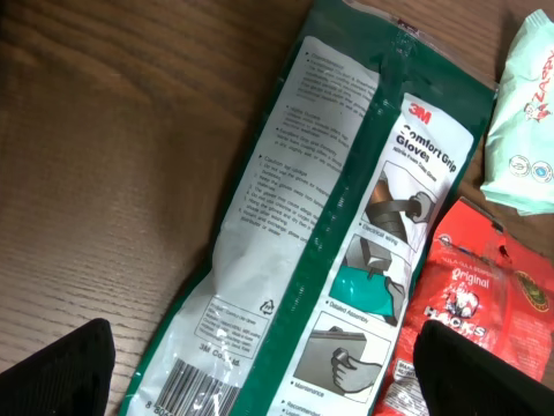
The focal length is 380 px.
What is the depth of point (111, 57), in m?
0.213
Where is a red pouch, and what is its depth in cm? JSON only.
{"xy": [478, 306], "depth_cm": 21.6}
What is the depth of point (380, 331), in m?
0.210
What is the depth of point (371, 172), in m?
0.209
